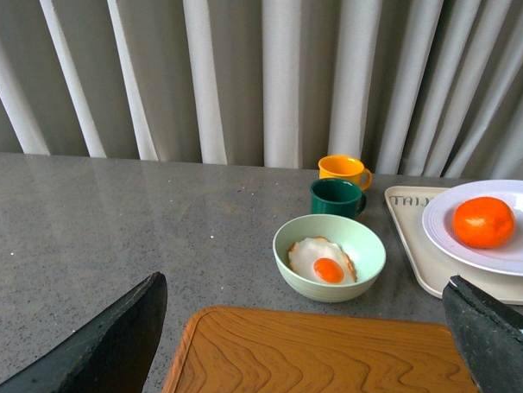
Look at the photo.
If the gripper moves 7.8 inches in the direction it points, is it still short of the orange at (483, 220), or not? yes
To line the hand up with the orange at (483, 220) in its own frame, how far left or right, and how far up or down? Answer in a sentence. It's 10.7 inches right and 6.6 inches down in the gripper's frame.
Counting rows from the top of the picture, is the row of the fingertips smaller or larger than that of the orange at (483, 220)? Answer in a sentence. The row number is larger for the fingertips.
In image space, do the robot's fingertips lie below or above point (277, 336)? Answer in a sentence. The robot's fingertips appear above point (277, 336) in the picture.
